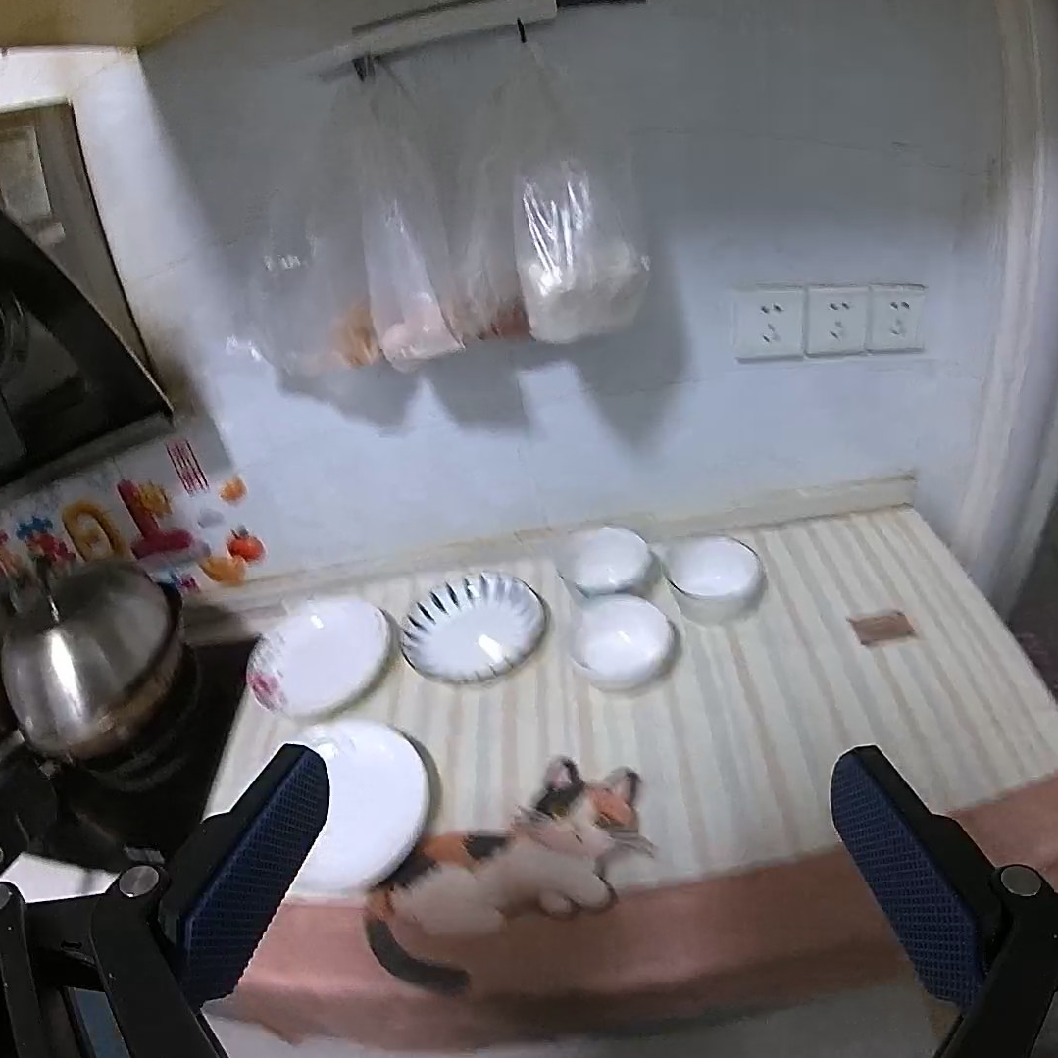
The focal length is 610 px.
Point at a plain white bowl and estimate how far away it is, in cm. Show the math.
Pixel: (624, 642)
Edges: (585, 676), (655, 606)
Size in pixels = √((655 − 585)² + (676 − 606)²) = 99 px
True size ≈ 11.1 cm
Distance from the camera = focal length × true size ÷ size in pixels = 610 × 11.1 ÷ 99 = 68.4 cm
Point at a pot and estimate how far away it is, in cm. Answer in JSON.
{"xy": [90, 660], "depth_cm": 51.9}
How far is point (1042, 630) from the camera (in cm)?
68.1
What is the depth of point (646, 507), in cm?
81.9
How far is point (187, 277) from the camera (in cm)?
53.7
